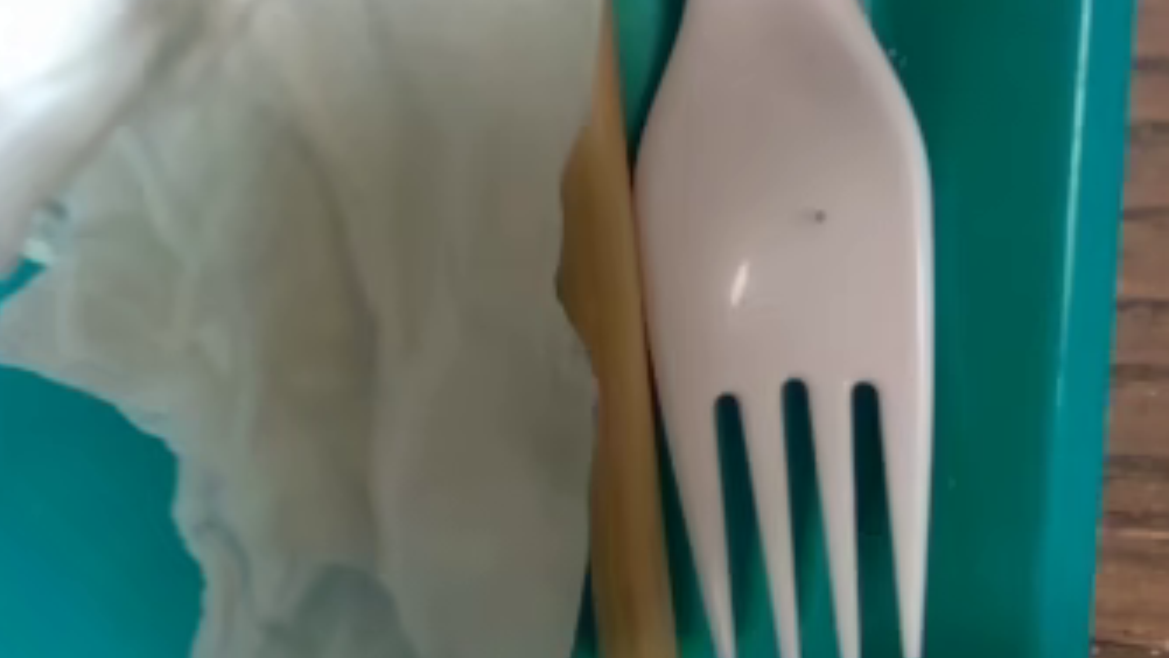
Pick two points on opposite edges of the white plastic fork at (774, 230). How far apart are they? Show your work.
Real size ≈ 2.4 cm
Endpoints: (638, 230), (932, 230)
Apparent size = 932 - 638 = 294 px
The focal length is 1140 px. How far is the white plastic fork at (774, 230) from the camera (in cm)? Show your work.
Distance from the camera = focal length × real size / apparent size = 1140 × 2.4 / 294 = 9.3 cm
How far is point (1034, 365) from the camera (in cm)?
9.3
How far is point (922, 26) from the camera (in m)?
0.10
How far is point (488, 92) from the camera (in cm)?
8.4
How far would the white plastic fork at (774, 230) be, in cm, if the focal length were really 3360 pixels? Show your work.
Distance from the camera = focal length × real size / apparent size = 3360 × 2.4 / 294 = 27.4 cm
